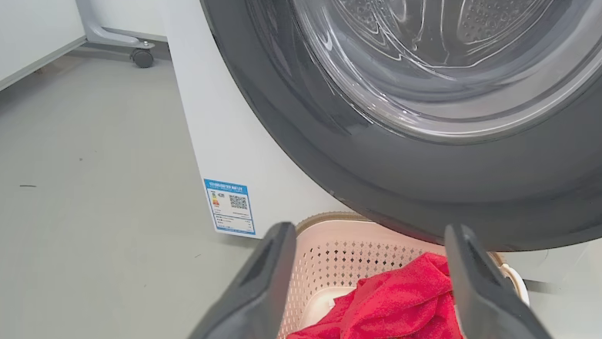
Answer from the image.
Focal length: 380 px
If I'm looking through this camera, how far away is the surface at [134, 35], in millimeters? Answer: 1193 mm.
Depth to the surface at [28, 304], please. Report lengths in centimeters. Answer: 50.4 cm.
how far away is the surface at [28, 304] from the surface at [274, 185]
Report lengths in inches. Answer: 12.9 in.
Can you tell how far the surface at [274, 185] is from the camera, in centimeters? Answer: 52.7 cm.
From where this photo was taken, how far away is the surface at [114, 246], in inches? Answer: 23.2 in.
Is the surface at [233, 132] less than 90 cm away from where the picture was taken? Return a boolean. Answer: True
